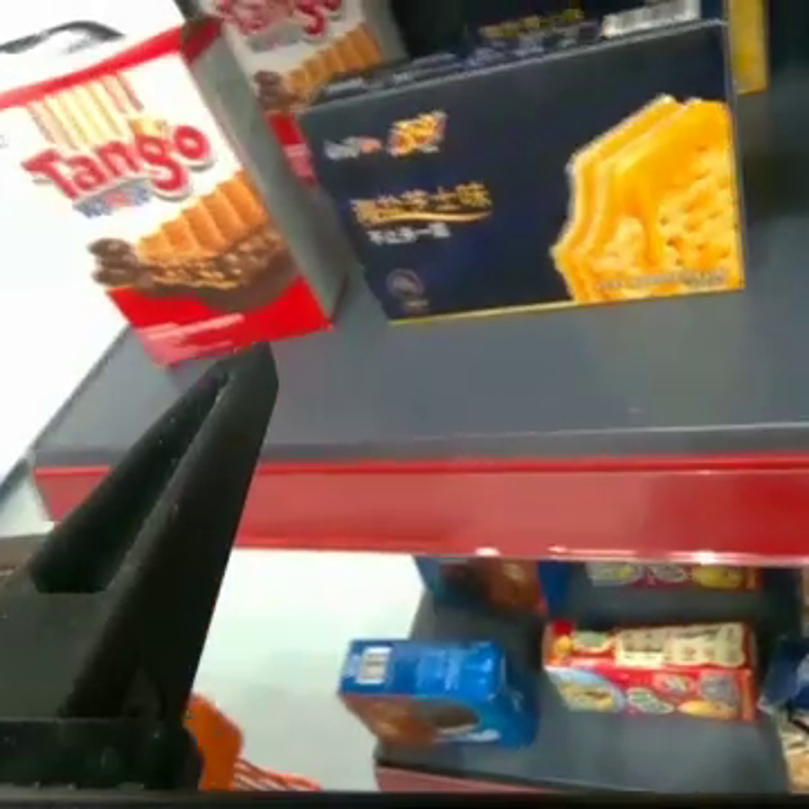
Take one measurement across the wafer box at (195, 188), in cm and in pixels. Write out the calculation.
Actual size ≈ 10.5 cm
Edges: (79, 256), (275, 142)
Apparent size = √((275 − 79)² + (256 − 142)²) = 227 px
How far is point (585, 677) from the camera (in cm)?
56.7
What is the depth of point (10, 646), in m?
0.071
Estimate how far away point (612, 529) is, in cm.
26.7
